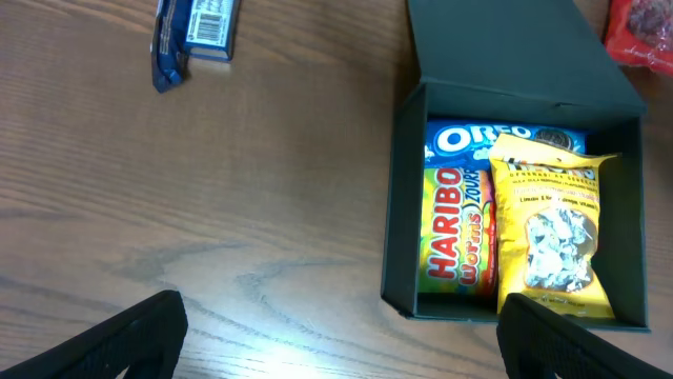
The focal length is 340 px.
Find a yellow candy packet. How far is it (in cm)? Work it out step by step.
Position in the image: (545, 177)
Opposite edges: (496, 225), (597, 225)
Span in pixels = 597 - 496 = 101 px
Real span: about 8.5 cm
Depth = focal length * real span / span in pixels = 340 * 8.5 / 101 = 28.6 cm
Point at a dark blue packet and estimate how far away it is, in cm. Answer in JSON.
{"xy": [171, 22], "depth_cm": 30.2}
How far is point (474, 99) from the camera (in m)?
0.29
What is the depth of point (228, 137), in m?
0.32
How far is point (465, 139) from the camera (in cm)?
30.1
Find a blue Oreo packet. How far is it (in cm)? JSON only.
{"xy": [459, 140], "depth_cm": 30.2}
